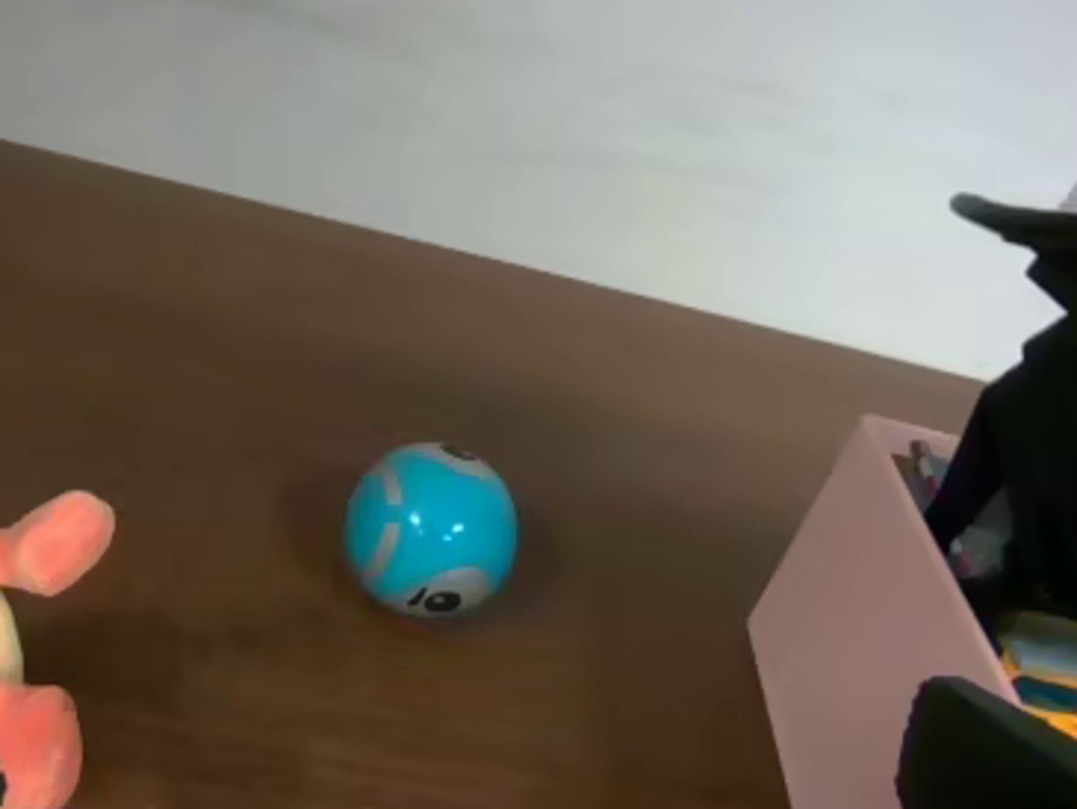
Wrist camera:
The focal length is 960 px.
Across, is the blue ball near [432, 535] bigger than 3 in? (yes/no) No
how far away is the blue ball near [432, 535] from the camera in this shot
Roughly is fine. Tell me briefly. The z-distance from the camera to the blue ball near [432, 535] is 12 in.
